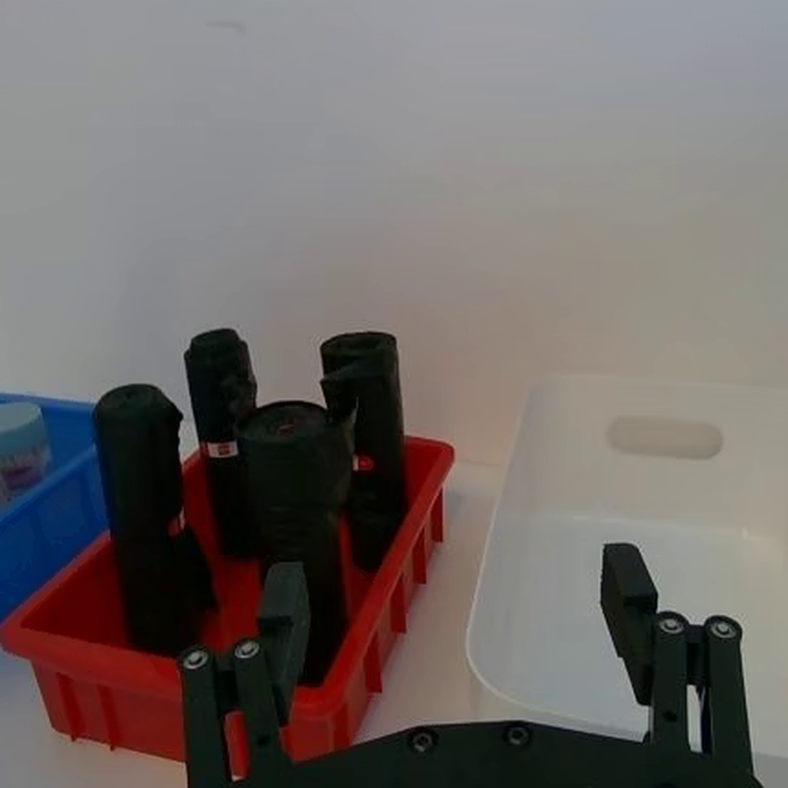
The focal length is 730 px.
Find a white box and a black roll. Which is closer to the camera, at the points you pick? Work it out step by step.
White box: pixel (757, 518), depth: about 51.0 cm
Black roll: pixel (166, 579), depth: about 39.7 cm
Compare the depths: 39.7 < 51.0
Closer: black roll
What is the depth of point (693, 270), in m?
0.520
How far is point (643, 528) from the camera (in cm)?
53.2
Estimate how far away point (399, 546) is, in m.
0.415
